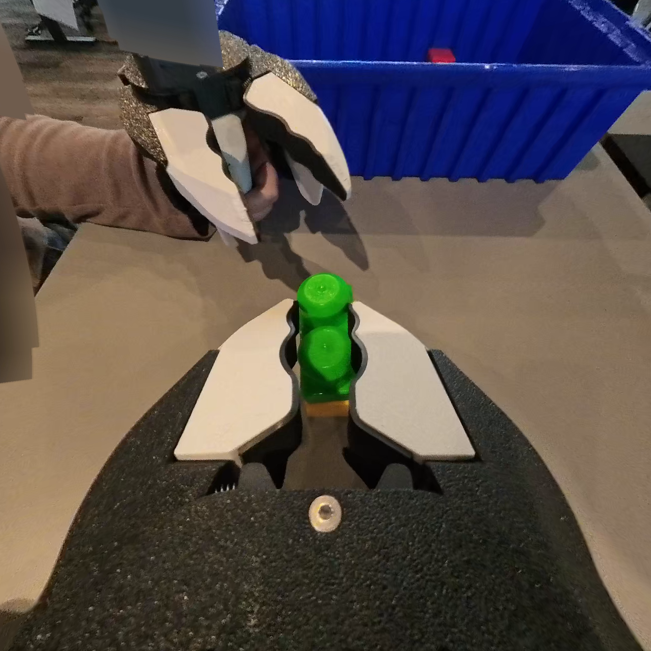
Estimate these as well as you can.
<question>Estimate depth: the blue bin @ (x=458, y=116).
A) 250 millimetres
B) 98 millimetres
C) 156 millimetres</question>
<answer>A</answer>
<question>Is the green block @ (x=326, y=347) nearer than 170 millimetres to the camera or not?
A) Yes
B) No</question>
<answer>A</answer>
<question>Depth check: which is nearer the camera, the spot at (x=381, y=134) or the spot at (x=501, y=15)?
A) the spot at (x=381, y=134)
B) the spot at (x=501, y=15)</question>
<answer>A</answer>
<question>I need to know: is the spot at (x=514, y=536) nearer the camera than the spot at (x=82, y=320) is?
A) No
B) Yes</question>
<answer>B</answer>
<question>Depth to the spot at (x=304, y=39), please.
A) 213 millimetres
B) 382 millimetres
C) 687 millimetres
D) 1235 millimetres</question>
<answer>B</answer>
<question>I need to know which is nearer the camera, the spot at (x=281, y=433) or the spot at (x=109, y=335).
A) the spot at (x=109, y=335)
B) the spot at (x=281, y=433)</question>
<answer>B</answer>
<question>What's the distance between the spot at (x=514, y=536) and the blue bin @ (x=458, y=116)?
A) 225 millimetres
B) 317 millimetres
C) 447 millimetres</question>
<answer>B</answer>
